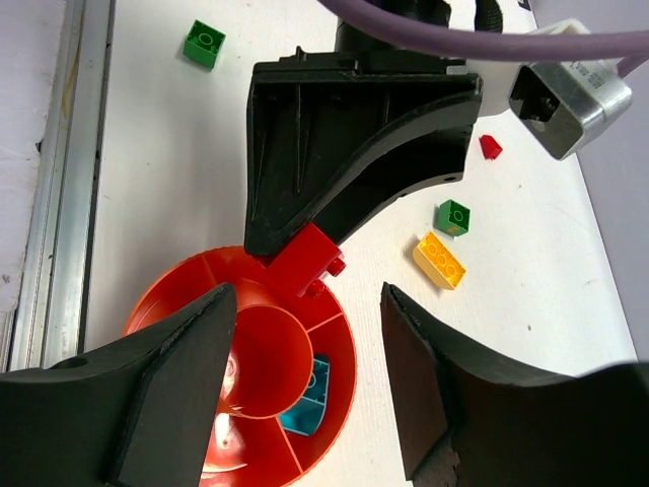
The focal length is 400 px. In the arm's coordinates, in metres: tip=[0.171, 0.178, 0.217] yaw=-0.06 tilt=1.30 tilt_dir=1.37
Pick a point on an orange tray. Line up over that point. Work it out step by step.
Orange tray: pixel (280, 330)
Where the gripper would land: (202, 352)
Gap right in the image ~ 0.026 m
Gap up in the image ~ 0.003 m
Image right, in the arm's axes = (cos(yaw), sin(yaw)) = (cos(-0.06), sin(-0.06)) = (0.998, -0.060)
Image up, in the arm's axes = (-sin(yaw), cos(yaw)) = (0.060, 0.998)
Move = gap right * image right + gap up * image up = 0.026 * (0.998, -0.060) + 0.003 * (0.060, 0.998) = (0.026, 0.001) m
Target = tip + move = (0.171, 0.178) + (0.026, 0.001) = (0.197, 0.179) m
Length of the move = sqrt(0.026**2 + 0.001**2) = 0.026 m
Already lined up (within 0.02 m)? 0.026 >= 0.02, so no
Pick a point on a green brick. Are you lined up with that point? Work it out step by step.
Green brick: pixel (204, 41)
Where the gripper would land: (202, 352)
Gap right in the image ~ -0.037 m
Gap up in the image ~ 0.299 m
Image right, in the arm's axes = (cos(yaw), sin(yaw)) = (cos(-0.06), sin(-0.06)) = (0.998, -0.060)
Image up, in the arm's axes = (-sin(yaw), cos(yaw)) = (0.060, 0.998)
Move = gap right * image right + gap up * image up = -0.037 * (0.998, -0.060) + 0.299 * (0.060, 0.998) = (-0.019, 0.301) m
Target = tip + move = (0.171, 0.178) + (-0.019, 0.301) = (0.152, 0.479) m
Length of the move = sqrt((-0.019)**2 + 0.301**2) = 0.302 m
Lined up (within 0.02 m)? 0.302 >= 0.02, so no
